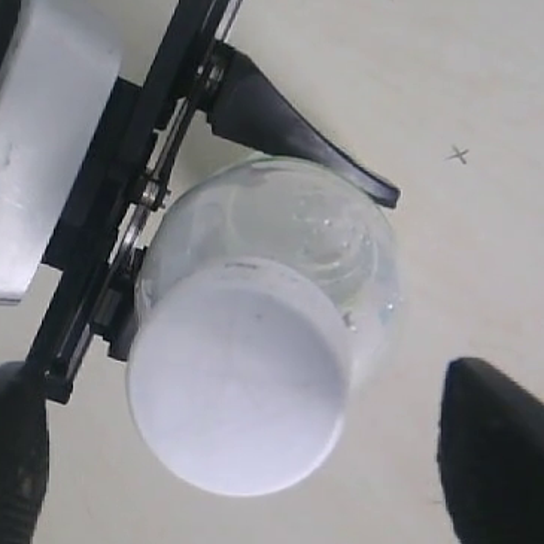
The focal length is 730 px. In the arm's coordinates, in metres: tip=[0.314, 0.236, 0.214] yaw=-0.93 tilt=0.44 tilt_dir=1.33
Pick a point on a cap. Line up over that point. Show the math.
Cap: at (236, 395)
Going straight down, the gripper lands at: (257, 405)
Offset right in the picture ~ -0.004 m
Offset up in the picture ~ 0.002 m
Picture right, in the arm's axes = (cos(yaw), sin(yaw)) = (cos(-0.93), sin(-0.93)) = (0.598, -0.802)
Picture up, in the arm's axes = (-sin(yaw), cos(yaw)) = (0.802, 0.598)
Move = offset right * picture right + offset up * picture up = -0.004 * (0.598, -0.802) + 0.002 * (0.802, 0.598) = (-0.001, 0.004) m
Goal = tip + move = (0.314, 0.236) + (-0.001, 0.004) = (0.313, 0.240) m
Distance to move = sqrt((-0.001)**2 + 0.004**2) = 0.004 m
Lined up before the move (within 0.02 m)? 0.004 < 0.02, so yes
